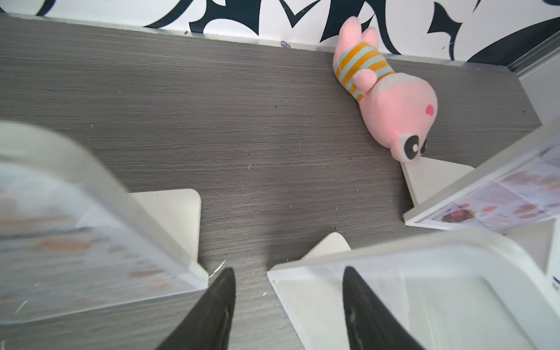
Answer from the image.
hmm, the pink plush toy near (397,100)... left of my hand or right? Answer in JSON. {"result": "right"}
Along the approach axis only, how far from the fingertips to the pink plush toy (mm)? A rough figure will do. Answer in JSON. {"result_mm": 203}
